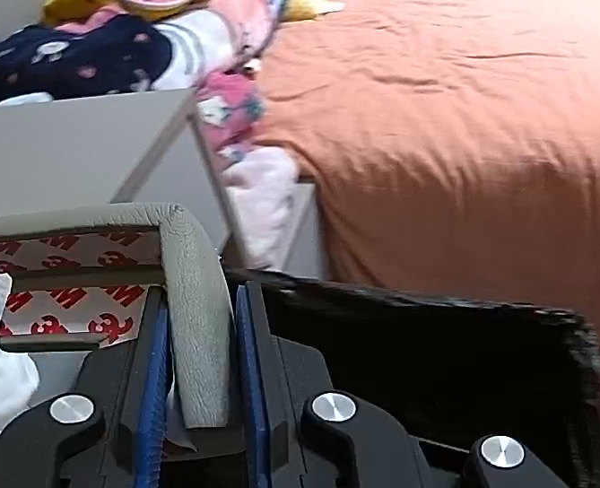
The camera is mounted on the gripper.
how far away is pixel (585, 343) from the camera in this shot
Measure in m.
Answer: around 0.315 metres
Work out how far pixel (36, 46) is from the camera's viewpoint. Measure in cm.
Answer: around 70.2 centimetres
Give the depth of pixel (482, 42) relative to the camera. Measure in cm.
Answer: around 105.5 centimetres
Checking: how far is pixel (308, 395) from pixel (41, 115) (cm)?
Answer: around 56.1 centimetres
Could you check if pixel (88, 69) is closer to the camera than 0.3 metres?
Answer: no
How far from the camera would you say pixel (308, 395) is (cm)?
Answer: around 8.9 centimetres
